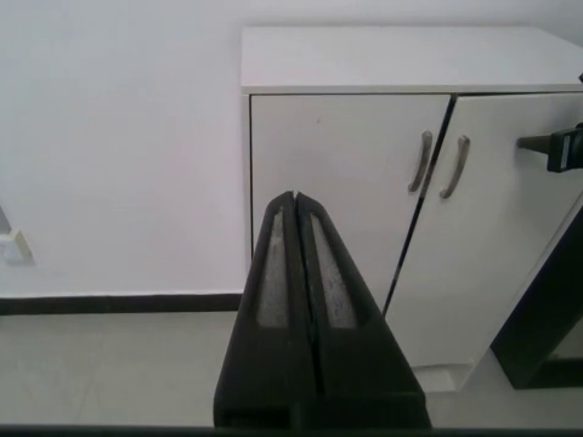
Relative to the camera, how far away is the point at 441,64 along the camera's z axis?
54.2cm

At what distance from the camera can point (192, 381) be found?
980 mm

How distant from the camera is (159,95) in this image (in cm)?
73.3

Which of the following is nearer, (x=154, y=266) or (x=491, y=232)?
(x=491, y=232)

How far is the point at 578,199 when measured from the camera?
62.8cm

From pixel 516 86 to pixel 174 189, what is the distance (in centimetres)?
65.2

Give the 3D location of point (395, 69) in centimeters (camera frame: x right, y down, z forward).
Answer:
(12.9, -18.7, 51.6)

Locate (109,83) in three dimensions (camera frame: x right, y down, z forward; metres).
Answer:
(-0.332, -0.247, 0.707)

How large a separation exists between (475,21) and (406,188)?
0.371 metres

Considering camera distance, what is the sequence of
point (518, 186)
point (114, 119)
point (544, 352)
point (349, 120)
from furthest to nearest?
point (544, 352), point (114, 119), point (518, 186), point (349, 120)

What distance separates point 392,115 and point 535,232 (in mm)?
344

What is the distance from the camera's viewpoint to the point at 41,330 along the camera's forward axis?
1.044m

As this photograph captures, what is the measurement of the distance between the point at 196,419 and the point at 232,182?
0.561m

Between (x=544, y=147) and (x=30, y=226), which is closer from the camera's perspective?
(x=544, y=147)

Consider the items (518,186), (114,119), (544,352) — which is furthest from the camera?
(544,352)

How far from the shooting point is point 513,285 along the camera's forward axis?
747 mm

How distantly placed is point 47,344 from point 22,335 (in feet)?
0.271

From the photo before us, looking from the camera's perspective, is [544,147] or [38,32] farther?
[38,32]

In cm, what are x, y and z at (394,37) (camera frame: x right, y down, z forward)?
(16.0, -28.7, 64.7)

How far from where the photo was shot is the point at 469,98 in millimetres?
501

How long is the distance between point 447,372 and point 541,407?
0.781ft

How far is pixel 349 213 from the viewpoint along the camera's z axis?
59.2cm

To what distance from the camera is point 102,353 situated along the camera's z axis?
1011mm
